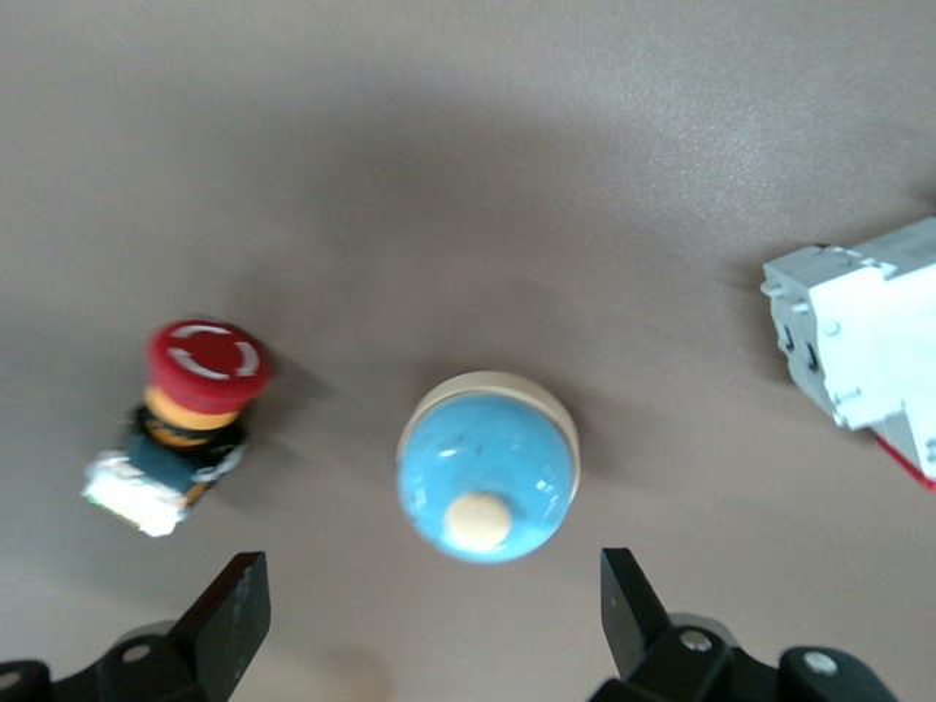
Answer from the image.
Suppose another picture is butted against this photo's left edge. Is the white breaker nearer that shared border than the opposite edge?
No.
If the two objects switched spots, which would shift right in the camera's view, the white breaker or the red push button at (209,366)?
The red push button.
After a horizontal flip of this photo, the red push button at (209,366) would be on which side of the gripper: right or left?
Right.
